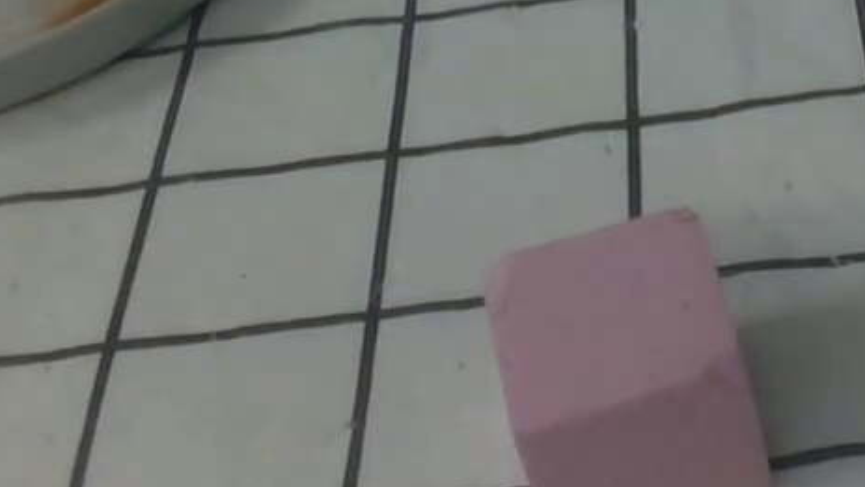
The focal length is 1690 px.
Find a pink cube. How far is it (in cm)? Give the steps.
Location: (619, 374)
Edge pixels: (508, 415), (742, 353)
Apparent size = sqrt((742 - 508)^2 + (415 - 353)^2) = 242 px
True size: about 3.5 cm
Distance from the camera = focal length * true size / apparent size = 1690 * 3.5 / 242 = 24.4 cm
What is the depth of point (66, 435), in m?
0.295
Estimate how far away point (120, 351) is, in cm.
30.7
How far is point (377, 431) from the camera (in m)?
0.287
